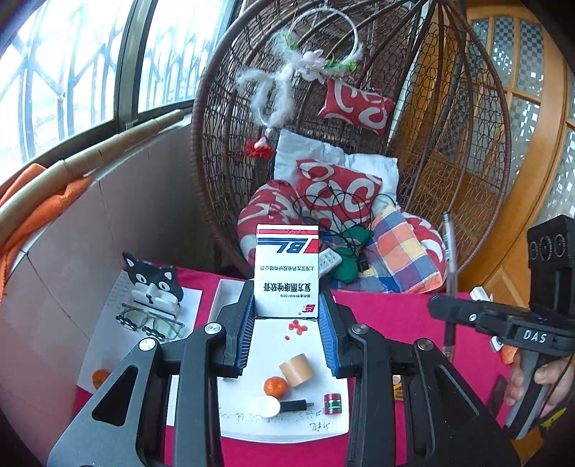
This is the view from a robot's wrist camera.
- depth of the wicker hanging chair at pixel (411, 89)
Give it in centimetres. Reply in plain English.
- It's roughly 76.8 cm from the lens.
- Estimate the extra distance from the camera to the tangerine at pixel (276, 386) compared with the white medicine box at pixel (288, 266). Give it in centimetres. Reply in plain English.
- The tangerine at pixel (276, 386) is 19.4 cm farther back.
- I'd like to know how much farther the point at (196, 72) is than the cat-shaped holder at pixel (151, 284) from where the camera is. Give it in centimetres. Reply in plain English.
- Looks like 57.2 cm.
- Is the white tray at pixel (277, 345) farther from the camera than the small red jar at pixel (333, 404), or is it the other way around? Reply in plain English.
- That would be the white tray.
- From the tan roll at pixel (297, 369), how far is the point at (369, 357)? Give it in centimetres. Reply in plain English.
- It comes to 31.7 cm.
